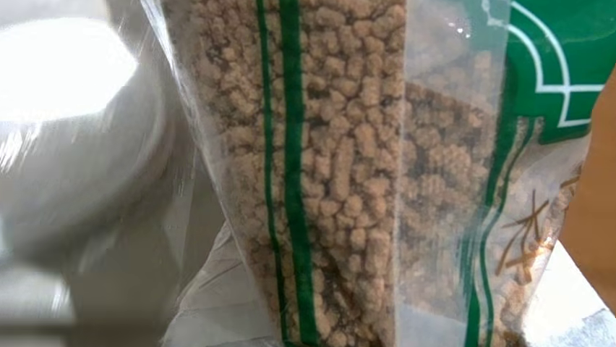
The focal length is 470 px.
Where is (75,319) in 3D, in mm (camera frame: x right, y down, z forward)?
(-128, 80, 267)

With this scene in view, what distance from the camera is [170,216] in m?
0.304

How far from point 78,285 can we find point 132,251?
3.3 cm

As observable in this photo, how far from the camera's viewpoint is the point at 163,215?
0.994ft

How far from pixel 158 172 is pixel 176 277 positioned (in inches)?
2.66

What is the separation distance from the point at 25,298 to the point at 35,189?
59 mm

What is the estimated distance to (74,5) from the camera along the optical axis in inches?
13.26

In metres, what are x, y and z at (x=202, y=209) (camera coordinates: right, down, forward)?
(-0.070, 0.023, 0.313)

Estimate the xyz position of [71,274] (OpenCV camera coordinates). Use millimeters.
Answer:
(-133, 57, 273)

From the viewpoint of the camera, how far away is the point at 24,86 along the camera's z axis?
262 millimetres

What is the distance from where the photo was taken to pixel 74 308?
0.268 meters

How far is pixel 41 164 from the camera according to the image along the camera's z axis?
264mm

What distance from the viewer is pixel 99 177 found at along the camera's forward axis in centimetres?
27.6

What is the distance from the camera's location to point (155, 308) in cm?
28.3

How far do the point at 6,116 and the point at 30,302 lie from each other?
101mm

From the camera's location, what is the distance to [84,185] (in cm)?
27.2
